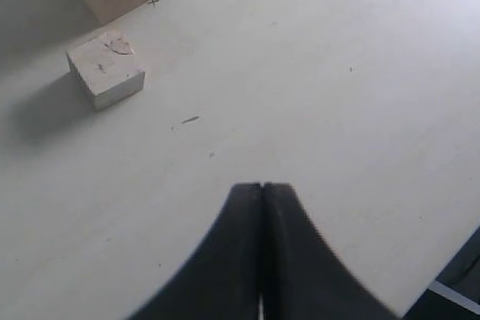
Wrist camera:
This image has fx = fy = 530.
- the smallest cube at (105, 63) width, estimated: 4.1 cm.
